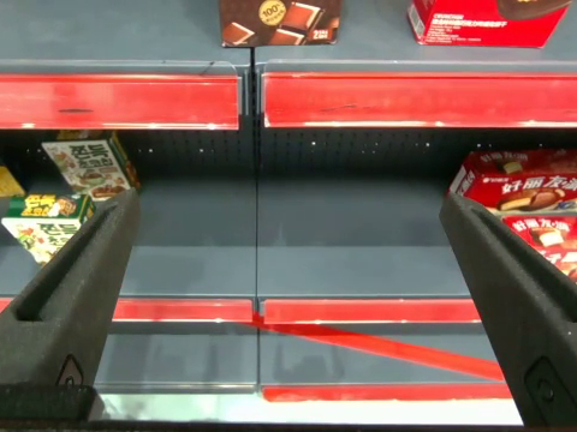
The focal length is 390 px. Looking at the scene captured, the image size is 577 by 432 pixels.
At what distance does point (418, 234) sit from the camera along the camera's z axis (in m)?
0.738

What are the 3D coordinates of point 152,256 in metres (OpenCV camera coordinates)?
(-0.231, 0.068, 0.679)

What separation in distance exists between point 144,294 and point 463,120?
521 millimetres

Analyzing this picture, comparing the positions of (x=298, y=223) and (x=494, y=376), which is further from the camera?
(x=494, y=376)

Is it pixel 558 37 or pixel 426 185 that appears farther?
pixel 426 185

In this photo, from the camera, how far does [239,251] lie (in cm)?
69.3

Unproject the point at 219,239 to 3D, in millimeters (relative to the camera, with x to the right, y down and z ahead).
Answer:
(-119, 40, 705)

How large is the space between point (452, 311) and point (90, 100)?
62.9cm

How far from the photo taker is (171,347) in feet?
3.177

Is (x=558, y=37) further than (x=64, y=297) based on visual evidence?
Yes

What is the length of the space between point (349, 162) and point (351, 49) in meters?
0.492

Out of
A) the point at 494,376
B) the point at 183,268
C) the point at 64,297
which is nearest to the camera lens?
the point at 64,297

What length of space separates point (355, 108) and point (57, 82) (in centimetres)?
22.4

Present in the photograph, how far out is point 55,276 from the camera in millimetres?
88

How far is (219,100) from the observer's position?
304mm

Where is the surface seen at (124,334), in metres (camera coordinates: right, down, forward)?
(-0.403, 0.292, 0.982)

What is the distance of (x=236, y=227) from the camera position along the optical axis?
720 mm

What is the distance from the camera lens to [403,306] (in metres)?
0.672

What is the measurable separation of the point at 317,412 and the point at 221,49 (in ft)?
2.985

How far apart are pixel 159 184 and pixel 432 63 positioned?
1.882 feet

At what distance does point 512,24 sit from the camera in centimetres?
32.6

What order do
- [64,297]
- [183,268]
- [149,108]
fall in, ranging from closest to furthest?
1. [64,297]
2. [149,108]
3. [183,268]

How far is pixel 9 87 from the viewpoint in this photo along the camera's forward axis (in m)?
0.286
